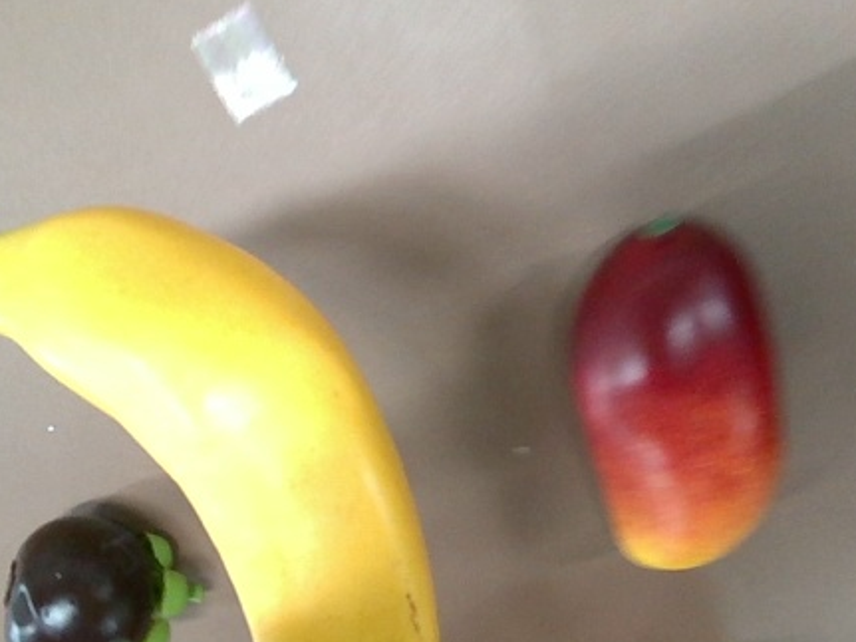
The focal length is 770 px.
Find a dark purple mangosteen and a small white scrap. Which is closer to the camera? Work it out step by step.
Dark purple mangosteen: pixel (82, 599), depth ≈ 28.1 cm
Small white scrap: pixel (243, 58), depth ≈ 25.1 cm
Compare the depths: 25.1 < 28.1
Answer: small white scrap
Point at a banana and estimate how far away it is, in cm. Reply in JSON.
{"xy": [243, 493], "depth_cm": 12.0}
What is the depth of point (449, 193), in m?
0.262
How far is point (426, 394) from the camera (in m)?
0.290
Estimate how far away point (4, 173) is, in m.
0.271
